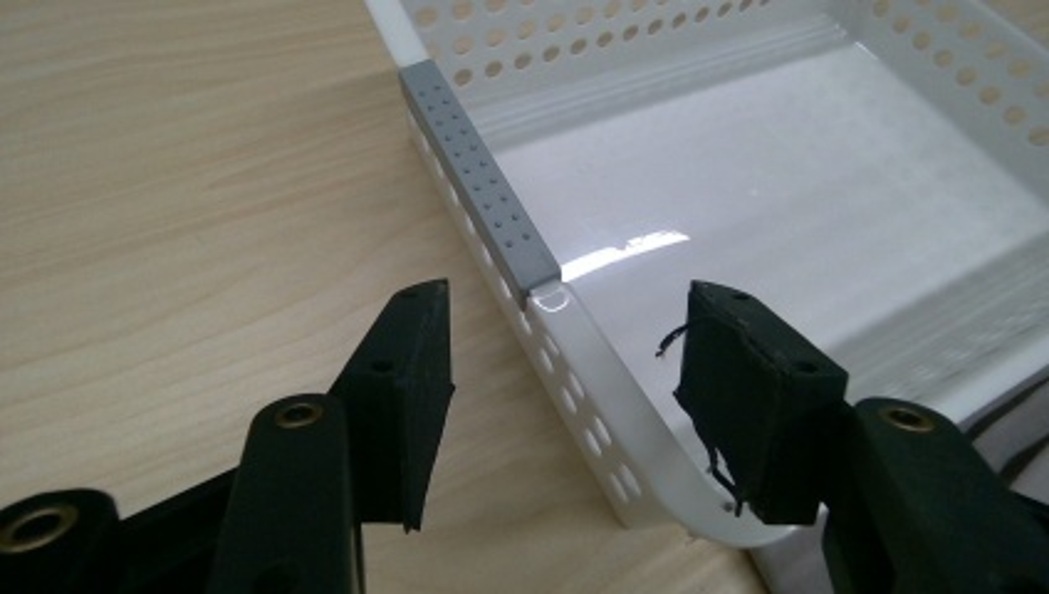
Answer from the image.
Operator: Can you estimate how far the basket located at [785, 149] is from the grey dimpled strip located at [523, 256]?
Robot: 19.9cm
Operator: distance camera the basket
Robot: 26.3cm
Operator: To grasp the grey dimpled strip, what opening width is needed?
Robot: 1.2cm
